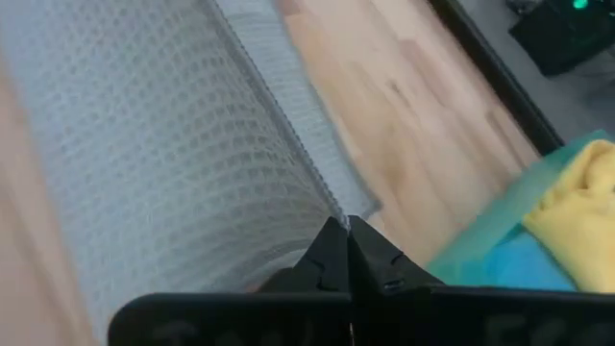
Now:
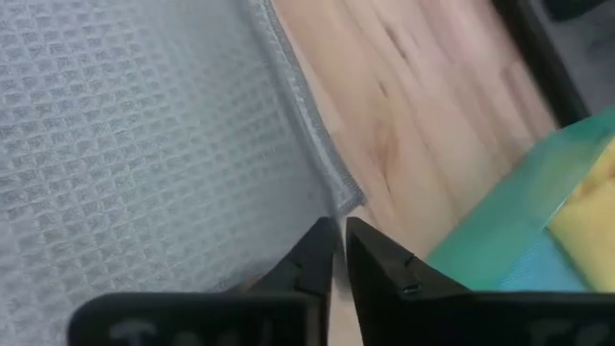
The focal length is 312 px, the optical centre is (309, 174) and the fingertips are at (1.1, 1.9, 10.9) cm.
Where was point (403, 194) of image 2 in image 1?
[410, 206]
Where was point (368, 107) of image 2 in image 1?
[379, 139]
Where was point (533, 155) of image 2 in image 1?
[519, 178]
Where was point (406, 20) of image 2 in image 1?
[408, 78]
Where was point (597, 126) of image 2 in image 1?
[569, 151]
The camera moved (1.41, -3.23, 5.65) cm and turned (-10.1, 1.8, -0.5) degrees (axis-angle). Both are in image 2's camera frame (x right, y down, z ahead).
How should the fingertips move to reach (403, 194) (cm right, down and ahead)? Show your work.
Match in image 1: (410, 206)
Lens distortion: small
With the camera's turn undone = (410, 206) rotated by (10.1, -1.8, 0.5) degrees = (399, 152)
Parallax in y = 152 - 194 = -42 px
Pixels from centre = 152 - 174 = -22 px
Depth = (focal length * move down - pixels from centre * move ahead) / parallax = (312 * (-3.23) - (-22) * 5.65) / (-42) = (-1007.76 - (-124.3)) / (-42) = -883.46 / (-42) = 21.0 cm
Right of the camera = (x - centre x) * depth / focal length = (403 - 309) * 21.0 / 312 = 6.3 cm
Down from the camera = (y - centre y) * depth / focal length = (194 - 174) * 21.0 / 312 = 1.3 cm
From the fingertips = (right, down, depth) - fingertips = (6.3, 1.3, 21.0) - (1.1, 1.9, 10.9) = (5.2, -0.6, 10.1) cm
Would closing now pinch that exact spot? no
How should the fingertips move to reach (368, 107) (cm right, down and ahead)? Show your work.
Match in image 1: (379, 139)
Lens distortion: small
With the camera's turn undone = (379, 139) rotated by (10.1, -1.8, 0.5) degrees = (372, 83)
Parallax in y = 83 - 107 = -24 px
Pixels from centre = 83 - 174 = -91 px
Depth = (focal length * move down - pixels from centre * move ahead) / parallax = (312 * (-3.23) - (-91) * 5.65) / (-24) = (-1007.76 - (-514.15)) / (-24) = -493.61 / (-24) = 20.6 cm
Right of the camera = (x - centre x) * depth / focal length = (368 - 309) * 20.6 / 312 = 3.9 cm
Down from the camera = (y - centre y) * depth / focal length = (107 - 174) * 20.6 / 312 = -4.4 cm
From the fingertips = (right, down, depth) - fingertips = (3.9, -4.4, 20.6) - (1.1, 1.9, 10.9) = (2.8, -6.3, 9.7) cm
Would closing now pinch that exact spot? no
